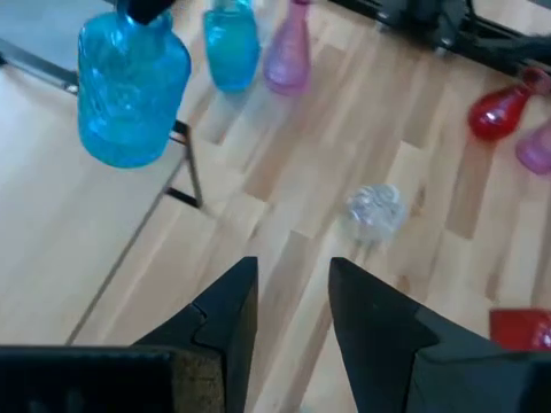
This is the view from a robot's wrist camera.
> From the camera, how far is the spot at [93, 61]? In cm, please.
Estimated at 19.8 cm.
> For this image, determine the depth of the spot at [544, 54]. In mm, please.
About 564 mm from the camera.
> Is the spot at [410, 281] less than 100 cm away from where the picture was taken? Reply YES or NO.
YES
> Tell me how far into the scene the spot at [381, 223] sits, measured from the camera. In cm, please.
44.0 cm.
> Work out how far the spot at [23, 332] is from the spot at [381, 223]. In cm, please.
Close to 36.3 cm.
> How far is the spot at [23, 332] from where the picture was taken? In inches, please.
10.4 in or so.
